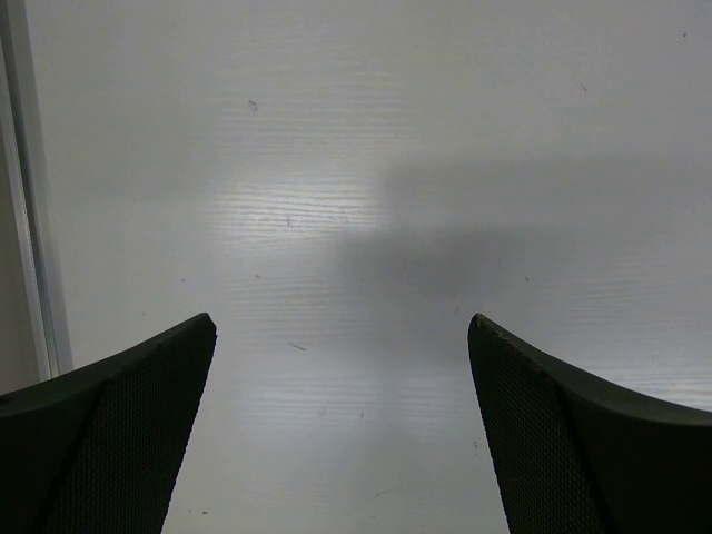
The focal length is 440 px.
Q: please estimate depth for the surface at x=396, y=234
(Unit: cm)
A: 29.7cm
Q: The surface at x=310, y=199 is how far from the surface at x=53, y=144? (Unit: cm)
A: 18.8cm
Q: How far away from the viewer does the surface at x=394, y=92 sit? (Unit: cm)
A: 28.4cm
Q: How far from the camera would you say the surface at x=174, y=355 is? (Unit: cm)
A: 11.5cm
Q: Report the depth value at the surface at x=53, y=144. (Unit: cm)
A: 30.6cm
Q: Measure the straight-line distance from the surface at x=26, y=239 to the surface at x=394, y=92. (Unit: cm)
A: 29.2cm
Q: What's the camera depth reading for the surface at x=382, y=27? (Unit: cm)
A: 27.9cm
